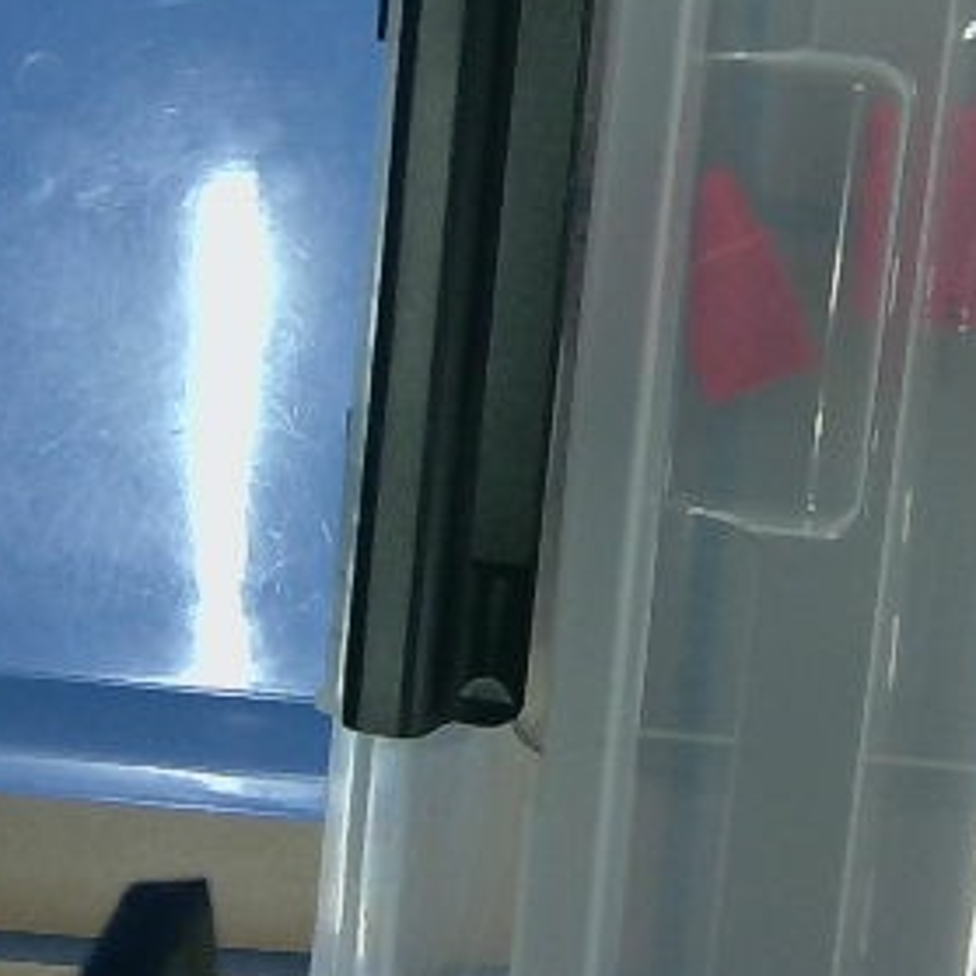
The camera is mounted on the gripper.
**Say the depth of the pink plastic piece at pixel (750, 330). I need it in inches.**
16.5 inches

